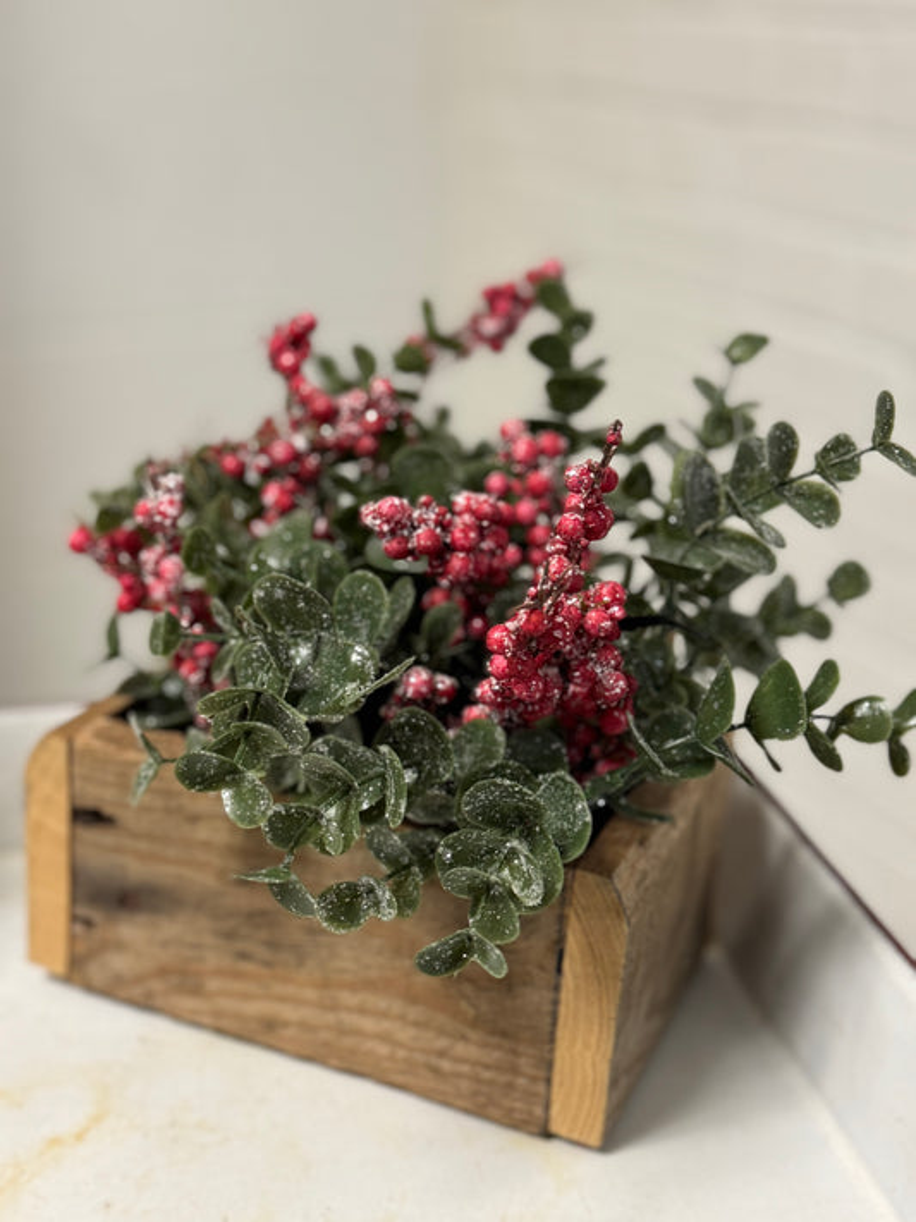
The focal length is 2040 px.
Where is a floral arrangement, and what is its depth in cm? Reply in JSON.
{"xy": [470, 619], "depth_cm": 79.9}
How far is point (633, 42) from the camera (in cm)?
108.6
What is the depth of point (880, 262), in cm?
85.9
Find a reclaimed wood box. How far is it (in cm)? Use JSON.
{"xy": [363, 982], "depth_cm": 81.8}
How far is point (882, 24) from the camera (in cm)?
84.8
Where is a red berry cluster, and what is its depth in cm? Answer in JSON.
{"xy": [567, 635], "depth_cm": 66.6}
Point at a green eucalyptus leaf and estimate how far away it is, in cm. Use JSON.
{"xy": [461, 956], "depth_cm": 70.1}
